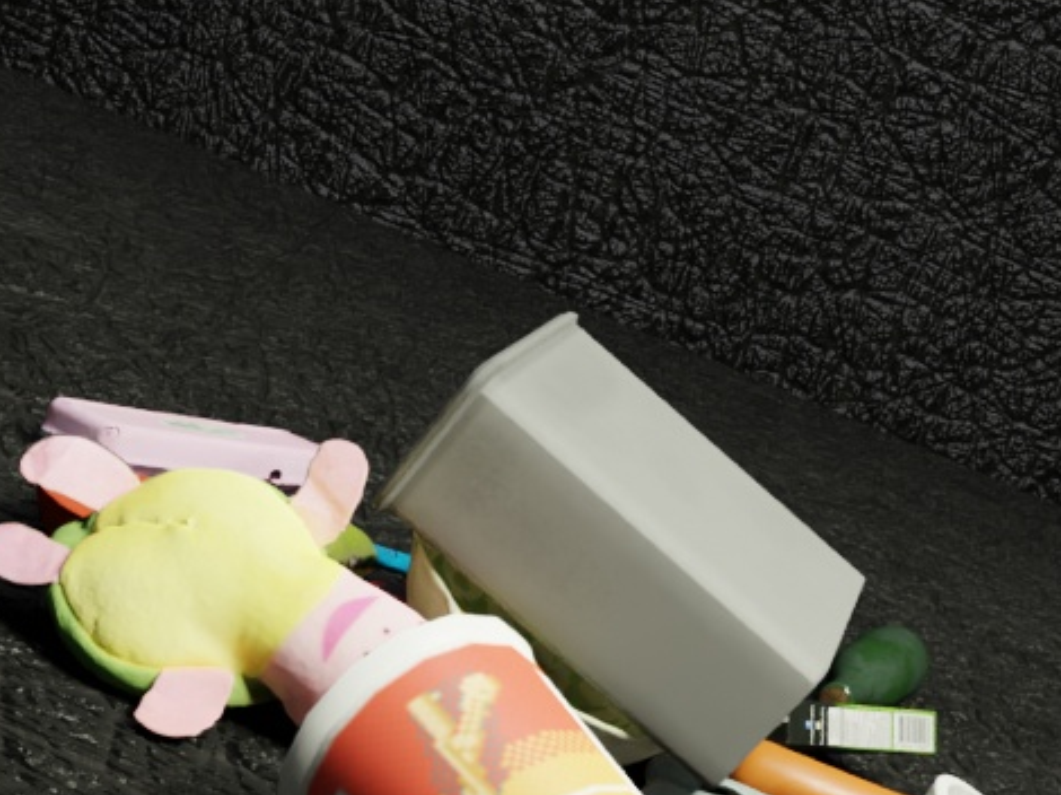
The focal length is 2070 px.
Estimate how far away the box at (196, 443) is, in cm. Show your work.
Endpoints: (43, 425), (309, 465)
Real size: about 16.9 cm
Apparent size = sqrt((309 - 43)^2 + (465 - 425)^2) = 269 px
Distance from the camera = focal length * real size / apparent size = 2070 * 16.9 / 269 = 130.0 cm
